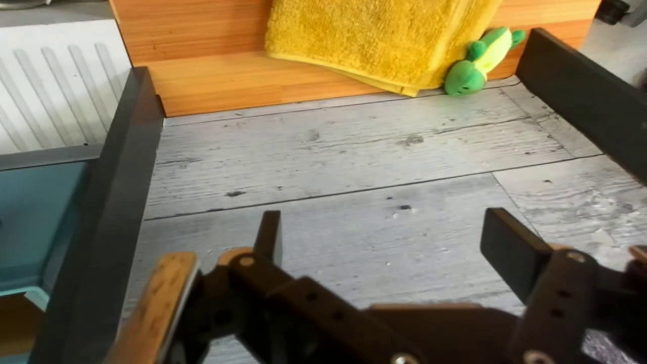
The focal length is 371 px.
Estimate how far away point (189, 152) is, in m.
0.279
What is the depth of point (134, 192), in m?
0.224
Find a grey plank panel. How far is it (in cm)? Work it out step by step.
Position in the image: (329, 151)
Opposite edges: (154, 172), (538, 121)
Size in the image = sqrt((538 - 154)**2 + (172 - 121)**2) = 387 px
Real size ~ 30.1 cm
Depth = focal length * real size / size in the image = 371 * 30.1 / 387 = 28.9 cm
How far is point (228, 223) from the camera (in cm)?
22.8
